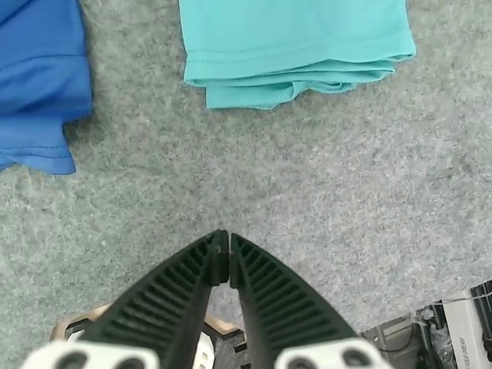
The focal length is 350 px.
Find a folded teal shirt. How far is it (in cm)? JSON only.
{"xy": [296, 46], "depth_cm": 21.6}
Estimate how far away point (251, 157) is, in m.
0.249
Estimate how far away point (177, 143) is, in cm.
23.9
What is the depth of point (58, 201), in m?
0.231
